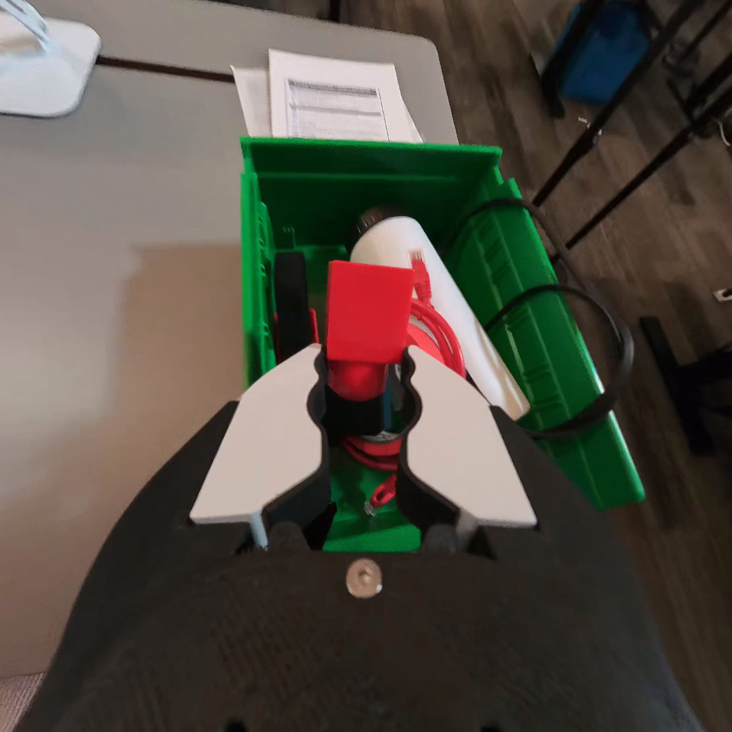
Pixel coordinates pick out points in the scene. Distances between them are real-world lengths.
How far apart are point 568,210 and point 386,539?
1.846m

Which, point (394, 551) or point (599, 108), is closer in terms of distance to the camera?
point (394, 551)

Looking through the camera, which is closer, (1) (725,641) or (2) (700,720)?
(2) (700,720)

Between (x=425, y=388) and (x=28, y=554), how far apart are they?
28.7 cm

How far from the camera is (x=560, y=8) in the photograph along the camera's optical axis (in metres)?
2.208

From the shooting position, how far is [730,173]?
1.822 meters

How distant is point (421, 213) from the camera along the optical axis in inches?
11.99

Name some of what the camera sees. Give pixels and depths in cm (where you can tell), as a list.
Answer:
- coiled red cable (439, 337)
- black cable (627, 354)
- white cylinder (400, 254): 24.0 cm
- open green bin (526, 348): 24.3 cm

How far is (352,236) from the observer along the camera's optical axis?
0.277 m

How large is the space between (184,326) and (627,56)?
2.654 metres

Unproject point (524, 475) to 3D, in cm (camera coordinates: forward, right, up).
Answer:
(7.3, 3.8, -2.6)

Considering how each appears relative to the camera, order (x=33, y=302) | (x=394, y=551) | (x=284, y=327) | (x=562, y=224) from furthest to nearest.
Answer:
1. (x=562, y=224)
2. (x=33, y=302)
3. (x=284, y=327)
4. (x=394, y=551)

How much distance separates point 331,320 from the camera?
0.117 meters

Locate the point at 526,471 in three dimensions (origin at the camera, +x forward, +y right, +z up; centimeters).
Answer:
(7.4, 3.9, -2.5)

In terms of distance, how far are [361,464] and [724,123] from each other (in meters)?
3.339

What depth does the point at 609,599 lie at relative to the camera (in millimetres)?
52

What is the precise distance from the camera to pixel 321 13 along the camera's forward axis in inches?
68.00

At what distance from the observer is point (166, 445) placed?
0.778ft
